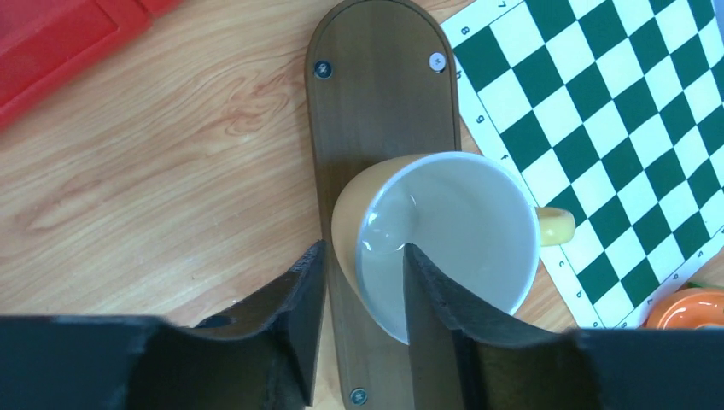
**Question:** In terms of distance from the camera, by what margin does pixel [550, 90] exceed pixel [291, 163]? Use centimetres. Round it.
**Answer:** 5 centimeters

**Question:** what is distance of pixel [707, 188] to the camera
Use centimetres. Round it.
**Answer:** 35 centimeters

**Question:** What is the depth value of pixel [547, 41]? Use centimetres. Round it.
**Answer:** 29 centimeters

